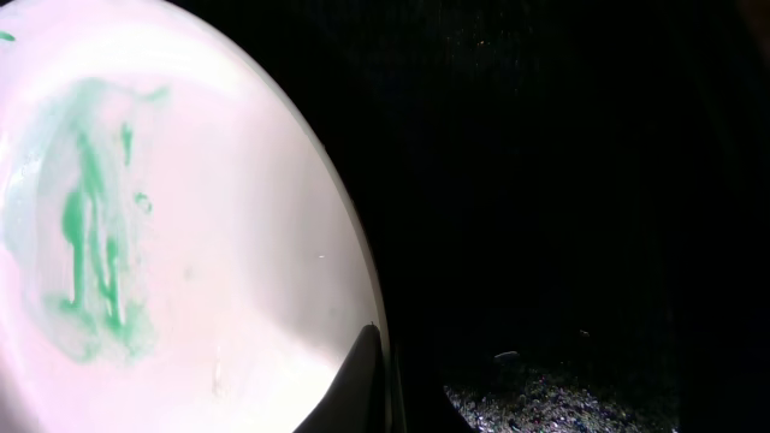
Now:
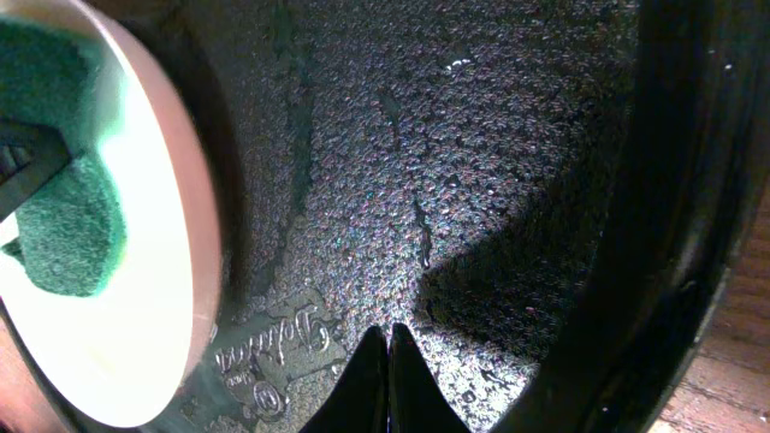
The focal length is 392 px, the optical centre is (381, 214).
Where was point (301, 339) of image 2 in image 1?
out of view
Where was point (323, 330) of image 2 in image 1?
out of view
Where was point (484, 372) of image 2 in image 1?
out of view
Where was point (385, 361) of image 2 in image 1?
on the gripper
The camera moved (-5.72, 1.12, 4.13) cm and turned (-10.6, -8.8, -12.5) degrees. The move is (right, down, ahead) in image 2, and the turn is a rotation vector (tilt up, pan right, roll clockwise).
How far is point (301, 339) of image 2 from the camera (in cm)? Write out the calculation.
In image 1: out of view, so can't triangulate
Estimated depth ~ 12.4 cm
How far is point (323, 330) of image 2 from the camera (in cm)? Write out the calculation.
In image 1: out of view, so can't triangulate
Estimated depth ~ 11.9 cm
